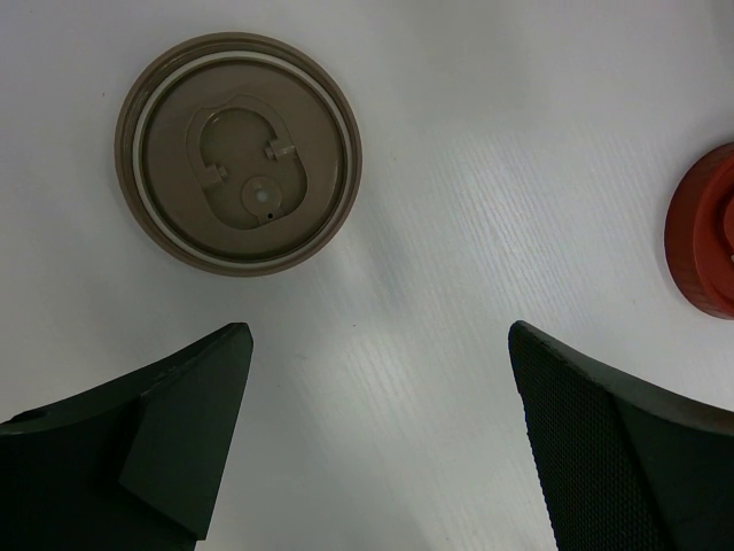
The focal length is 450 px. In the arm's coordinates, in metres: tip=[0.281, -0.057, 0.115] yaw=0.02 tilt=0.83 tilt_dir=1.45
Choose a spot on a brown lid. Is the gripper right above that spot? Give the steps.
Brown lid: pixel (237, 149)
Going straight down, the gripper lands at: (349, 301)
Gap right in the picture ≈ -0.057 m
Gap up in the picture ≈ 0.079 m
Picture right, in the arm's axes = (cos(yaw), sin(yaw)) = (cos(0.02), sin(0.02)) = (1.000, 0.020)
Picture up, in the arm's axes = (-sin(yaw), cos(yaw)) = (-0.020, 1.000)
Move = gap right * picture right + gap up * picture up = -0.057 * (1.000, 0.020) + 0.079 * (-0.020, 1.000) = (-0.059, 0.078) m
Goal = tip + move = (0.281, -0.057) + (-0.059, 0.078) = (0.222, 0.021) m
Length of the move = sqrt((-0.059)^2 + 0.078^2) = 0.098 m
Lined up (within 0.02 m)? 0.098 >= 0.02, so no
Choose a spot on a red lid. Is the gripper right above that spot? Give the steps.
Red lid: pixel (700, 224)
Going straight down, the gripper lands at: (349, 301)
Gap right in the picture ≈ 0.209 m
Gap up in the picture ≈ 0.044 m
Picture right, in the arm's axes = (cos(yaw), sin(yaw)) = (cos(0.02), sin(0.02)) = (1.000, 0.020)
Picture up, in the arm's axes = (-sin(yaw), cos(yaw)) = (-0.020, 1.000)
Move = gap right * picture right + gap up * picture up = 0.209 * (1.000, 0.020) + 0.044 * (-0.020, 1.000) = (0.208, 0.048) m
Goal = tip + move = (0.281, -0.057) + (0.208, 0.048) = (0.489, -0.009) m
Length of the move = sqrt(0.208^2 + 0.048^2) = 0.213 m
Lined up (within 0.02 m)? 0.213 >= 0.02, so no
